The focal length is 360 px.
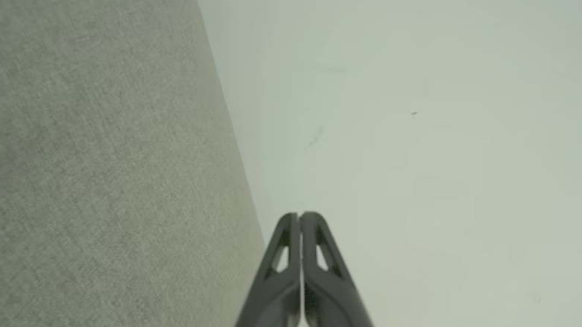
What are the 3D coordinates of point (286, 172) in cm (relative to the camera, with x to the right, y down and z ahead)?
(-0.8, 1.7, 65.6)

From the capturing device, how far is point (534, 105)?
22.48 inches

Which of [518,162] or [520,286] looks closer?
[518,162]

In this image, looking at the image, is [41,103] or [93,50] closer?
[41,103]

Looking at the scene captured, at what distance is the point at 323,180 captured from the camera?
65.7 centimetres

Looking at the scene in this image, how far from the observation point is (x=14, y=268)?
12.9 centimetres

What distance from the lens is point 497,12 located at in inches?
20.61

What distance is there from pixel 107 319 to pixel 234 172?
22.6cm

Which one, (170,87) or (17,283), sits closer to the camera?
(17,283)

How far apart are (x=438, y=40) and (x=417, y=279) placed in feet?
1.52

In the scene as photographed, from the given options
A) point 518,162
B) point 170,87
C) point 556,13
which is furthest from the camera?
point 518,162

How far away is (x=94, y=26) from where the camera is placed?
19.4cm

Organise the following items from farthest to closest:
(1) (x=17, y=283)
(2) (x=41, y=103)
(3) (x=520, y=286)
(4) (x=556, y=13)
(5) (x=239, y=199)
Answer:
(3) (x=520, y=286)
(4) (x=556, y=13)
(5) (x=239, y=199)
(2) (x=41, y=103)
(1) (x=17, y=283)

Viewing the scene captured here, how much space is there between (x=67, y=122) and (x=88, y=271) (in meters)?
0.07

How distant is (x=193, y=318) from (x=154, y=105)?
5.73 inches

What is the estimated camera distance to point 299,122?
61.6cm

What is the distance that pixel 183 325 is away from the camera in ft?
0.74

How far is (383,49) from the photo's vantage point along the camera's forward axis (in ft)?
1.83

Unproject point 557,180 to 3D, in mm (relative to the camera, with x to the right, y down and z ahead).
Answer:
(464, 29, 617)

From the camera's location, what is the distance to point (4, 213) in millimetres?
129

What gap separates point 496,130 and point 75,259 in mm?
622

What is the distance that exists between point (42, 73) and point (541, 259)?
2.742 ft

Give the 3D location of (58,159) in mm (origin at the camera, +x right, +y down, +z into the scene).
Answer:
(-101, -2, 156)
